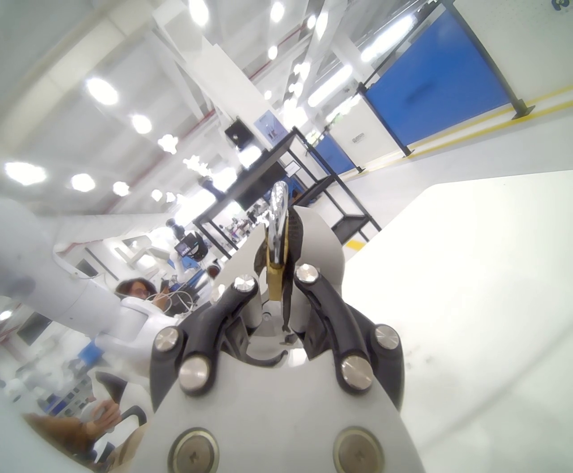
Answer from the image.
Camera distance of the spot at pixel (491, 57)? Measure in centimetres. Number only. 145.7
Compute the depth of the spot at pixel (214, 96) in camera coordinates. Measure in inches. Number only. 110.5
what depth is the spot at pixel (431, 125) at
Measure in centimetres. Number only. 233.5
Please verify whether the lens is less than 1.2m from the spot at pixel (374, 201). No.
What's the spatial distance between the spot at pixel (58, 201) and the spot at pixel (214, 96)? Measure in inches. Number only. 128.3
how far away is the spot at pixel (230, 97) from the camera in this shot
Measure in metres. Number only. 2.736
